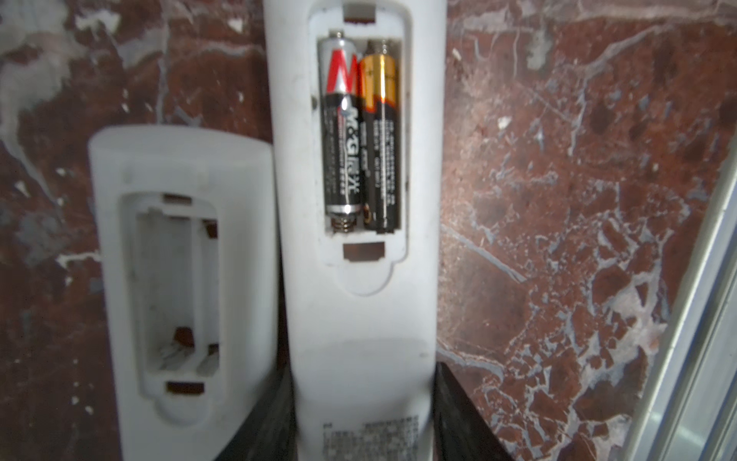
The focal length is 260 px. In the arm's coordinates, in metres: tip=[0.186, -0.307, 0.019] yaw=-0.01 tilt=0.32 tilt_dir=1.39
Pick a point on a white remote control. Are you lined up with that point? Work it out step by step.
White remote control: pixel (359, 287)
Going straight down, the gripper lands at: (364, 379)
Gap right in the picture ≈ -0.002 m
Gap up in the picture ≈ 0.037 m
Picture right, in the arm's axes = (cos(yaw), sin(yaw)) = (cos(-0.01), sin(-0.01)) = (1.000, -0.010)
Picture up, in the arm's axes = (-sin(yaw), cos(yaw)) = (0.010, 1.000)
Move = gap right × picture right + gap up × picture up = -0.002 × (1.000, -0.010) + 0.037 × (0.010, 1.000) = (-0.002, 0.037) m
Target = tip + move = (0.186, -0.307) + (-0.002, 0.037) = (0.184, -0.270) m
Distance to move = √((-0.002)² + 0.037²) = 0.037 m
Lined up (within 0.02 m)? 0.037 ≥ 0.02, so no
